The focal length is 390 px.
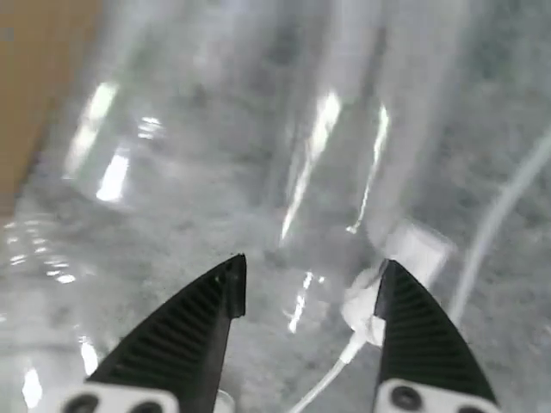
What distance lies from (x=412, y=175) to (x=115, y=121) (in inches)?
4.07

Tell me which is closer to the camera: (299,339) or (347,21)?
(347,21)

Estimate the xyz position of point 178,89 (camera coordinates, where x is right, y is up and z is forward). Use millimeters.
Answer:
(-34, 39, 128)

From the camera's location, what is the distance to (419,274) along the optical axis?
0.145 meters

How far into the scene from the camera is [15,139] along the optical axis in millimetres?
133

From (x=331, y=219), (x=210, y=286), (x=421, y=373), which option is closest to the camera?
(x=421, y=373)

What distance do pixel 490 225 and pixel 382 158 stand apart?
4.6 cm

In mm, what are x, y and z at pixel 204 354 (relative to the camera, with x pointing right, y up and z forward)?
(-18, -34, 91)

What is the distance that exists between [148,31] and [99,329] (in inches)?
4.73

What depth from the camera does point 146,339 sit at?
0.092 meters

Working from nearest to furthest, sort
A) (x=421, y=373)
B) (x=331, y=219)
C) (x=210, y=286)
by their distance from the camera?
(x=421, y=373)
(x=210, y=286)
(x=331, y=219)

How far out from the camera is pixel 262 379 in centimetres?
16.7

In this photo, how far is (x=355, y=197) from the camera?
137 mm

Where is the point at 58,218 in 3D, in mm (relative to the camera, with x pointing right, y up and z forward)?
(-85, -4, 148)

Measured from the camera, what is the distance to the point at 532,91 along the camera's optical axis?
0.121 meters

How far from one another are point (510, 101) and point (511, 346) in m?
0.095

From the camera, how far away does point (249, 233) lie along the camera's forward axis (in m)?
0.145

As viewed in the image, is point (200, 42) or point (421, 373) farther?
point (200, 42)

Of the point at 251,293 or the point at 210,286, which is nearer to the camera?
the point at 210,286

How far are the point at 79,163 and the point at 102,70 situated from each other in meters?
0.034

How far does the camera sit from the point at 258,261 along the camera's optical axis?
0.486ft

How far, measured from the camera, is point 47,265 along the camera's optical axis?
0.156 metres

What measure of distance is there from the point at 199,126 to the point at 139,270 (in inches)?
2.49
